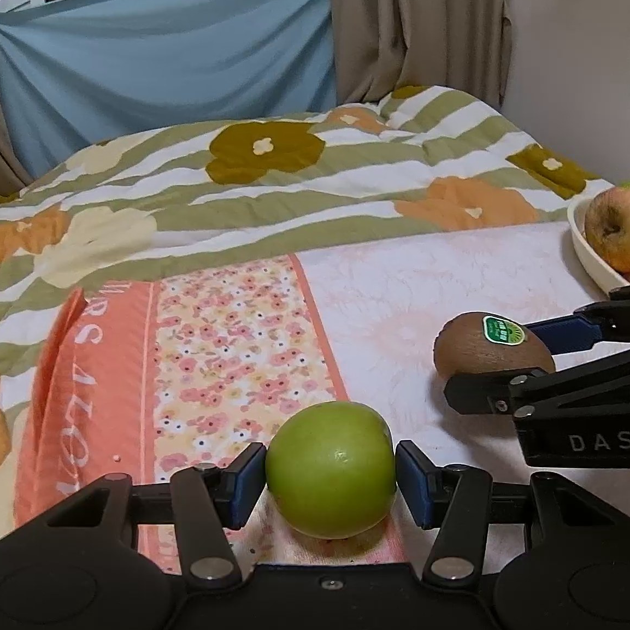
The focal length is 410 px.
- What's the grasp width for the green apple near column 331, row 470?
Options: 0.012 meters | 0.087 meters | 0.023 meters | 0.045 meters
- 0.045 meters
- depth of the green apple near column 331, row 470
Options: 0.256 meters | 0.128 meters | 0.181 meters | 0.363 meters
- 0.128 meters
